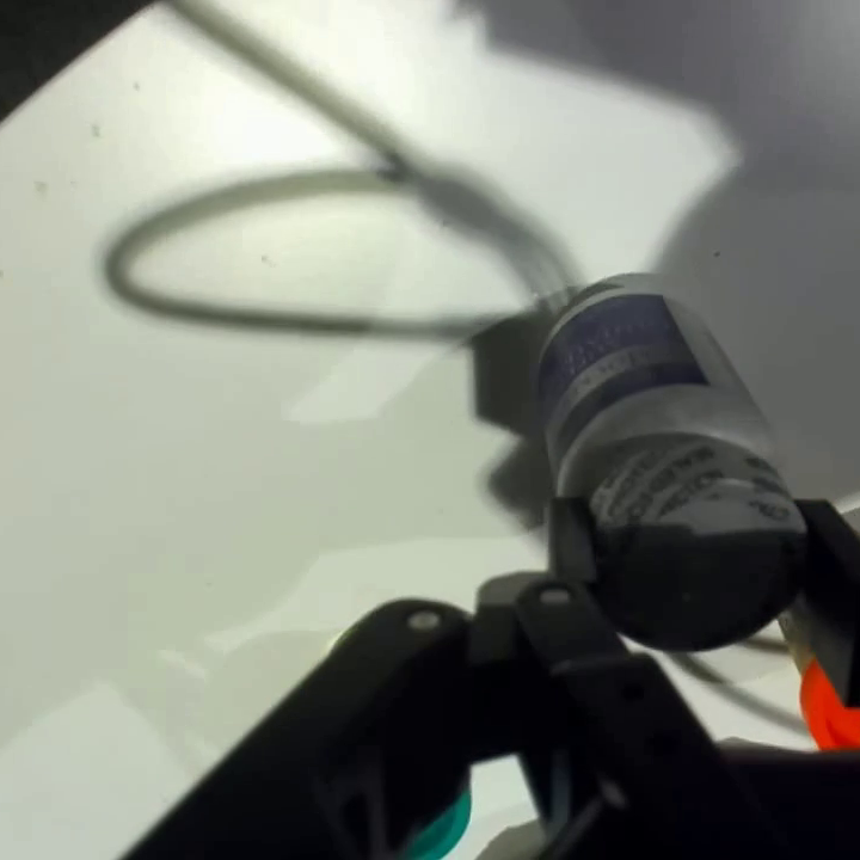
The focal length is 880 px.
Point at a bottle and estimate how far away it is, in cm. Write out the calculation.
Pixel: (658, 440)
Edges: (572, 497), (766, 425)
Size in the image = sqrt((766 - 572)^2 + (497 - 425)^2) = 207 px
Real size ≈ 3.8 cm
Depth = focal length * real size / size in the image = 880 * 3.8 / 207 = 16.2 cm
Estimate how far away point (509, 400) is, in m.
0.236
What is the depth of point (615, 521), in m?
0.149
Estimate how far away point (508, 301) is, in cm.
22.5
